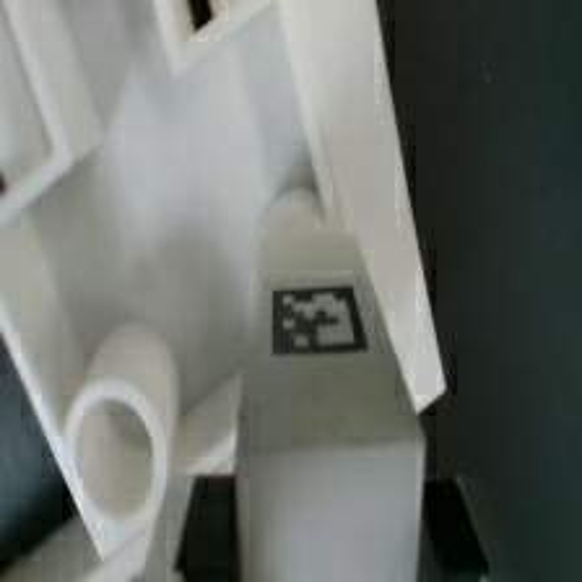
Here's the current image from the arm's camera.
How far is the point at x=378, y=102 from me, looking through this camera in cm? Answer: 12.0
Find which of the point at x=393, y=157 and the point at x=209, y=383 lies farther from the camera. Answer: point at x=209, y=383
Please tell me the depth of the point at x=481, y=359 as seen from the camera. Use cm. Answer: 17.3
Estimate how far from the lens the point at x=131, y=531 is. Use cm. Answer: 14.5
